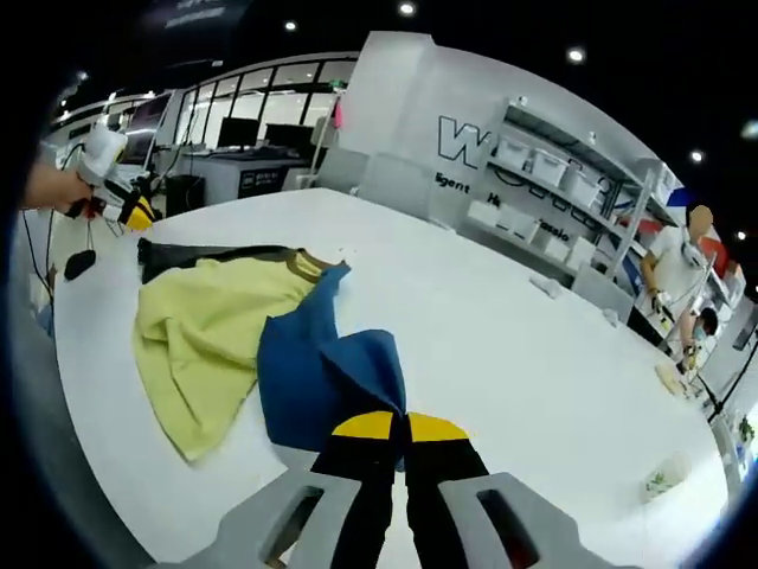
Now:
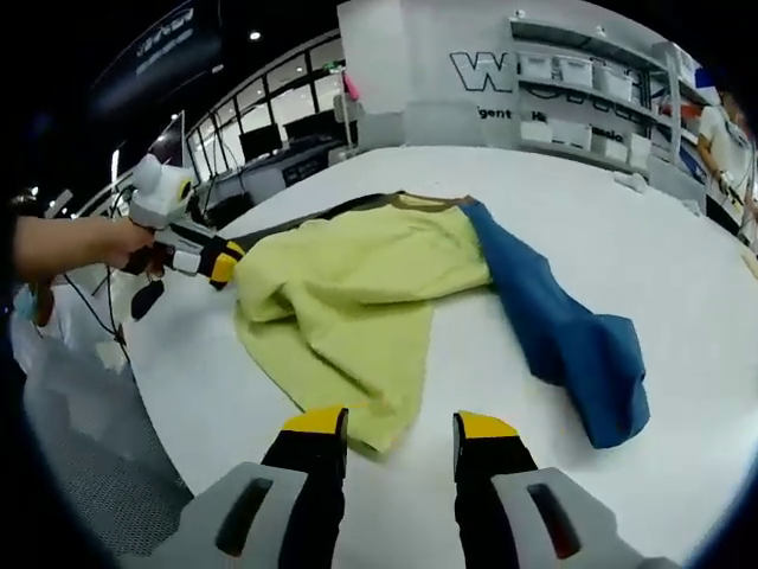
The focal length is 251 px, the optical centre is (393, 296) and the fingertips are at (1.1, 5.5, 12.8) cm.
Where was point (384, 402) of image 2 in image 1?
[202, 430]
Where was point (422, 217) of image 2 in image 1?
[298, 286]
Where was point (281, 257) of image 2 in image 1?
[173, 294]
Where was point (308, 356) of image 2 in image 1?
[170, 378]
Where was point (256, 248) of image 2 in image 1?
[160, 278]
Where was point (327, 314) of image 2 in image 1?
[188, 353]
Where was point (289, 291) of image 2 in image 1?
[169, 325]
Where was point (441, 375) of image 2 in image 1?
[242, 426]
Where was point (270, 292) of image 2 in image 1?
[157, 320]
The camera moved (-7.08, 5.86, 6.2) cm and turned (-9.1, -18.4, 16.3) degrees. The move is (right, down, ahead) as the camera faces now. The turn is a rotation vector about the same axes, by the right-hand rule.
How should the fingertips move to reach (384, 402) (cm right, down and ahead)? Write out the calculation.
In image 1: (202, 430)
Lens distortion: too large to triangulate
Depth by eye ≈ 15.0 cm
Right of the camera ≈ -0.6 cm
Down from the camera ≈ 6.7 cm
Offset = (right, down, depth) - fingertips = (-0.6, 6.7, 15.0) - (1.1, 5.5, 12.8) = (-1.7, 1.2, 2.2) cm
Between the fingers? no
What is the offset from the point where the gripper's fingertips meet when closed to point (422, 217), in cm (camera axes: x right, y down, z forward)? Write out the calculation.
In image 1: (298, 286)
Lens distortion: too large to triangulate
Depth by eye ≈ 33.7 cm
Right of the camera ≈ 4.0 cm
Down from the camera ≈ -11.0 cm
Offset = (right, down, depth) - fingertips = (4.0, -11.0, 33.7) - (1.1, 5.5, 12.8) = (2.9, -16.5, 20.9) cm
Between the fingers? no
